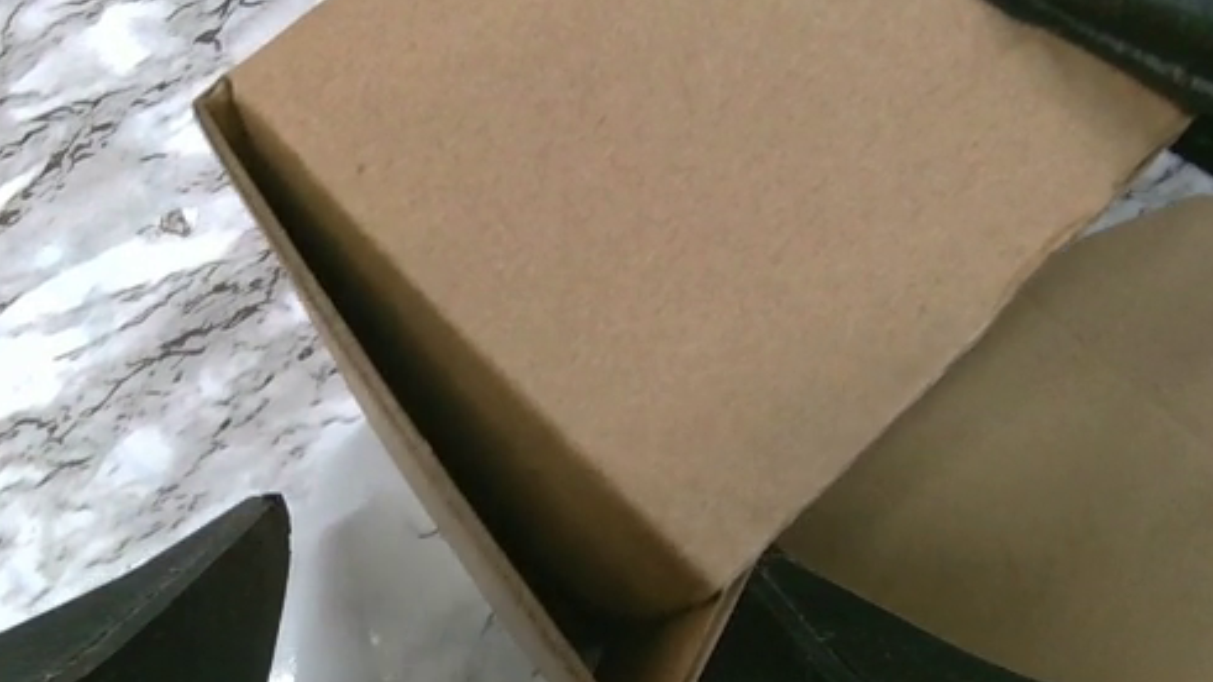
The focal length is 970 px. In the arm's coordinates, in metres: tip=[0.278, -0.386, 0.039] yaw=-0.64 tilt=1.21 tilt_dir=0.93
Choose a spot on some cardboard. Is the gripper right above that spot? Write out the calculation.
Cardboard: at (650, 179)
Going straight down, the gripper lands at: (481, 524)
Error right in the picture: about 0.017 m
Error up in the picture: about 0.013 m
Picture right, in the arm's axes = (cos(yaw), sin(yaw)) = (cos(-0.64), sin(-0.64)) = (0.802, -0.597)
Picture up, in the arm's axes = (-sin(yaw), cos(yaw)) = (0.597, 0.802)
Move = error right * picture right + error up * picture up = 0.017 * (0.802, -0.597) + 0.013 * (0.597, 0.802) = (0.021, 0.000) m
Goal = tip + move = (0.278, -0.386) + (0.021, 0.000) = (0.299, -0.386) m
Length of the move = sqrt(0.021^2 + 0.000^2) = 0.021 m
Lined up (within 0.02 m)? 0.021 >= 0.02, so no
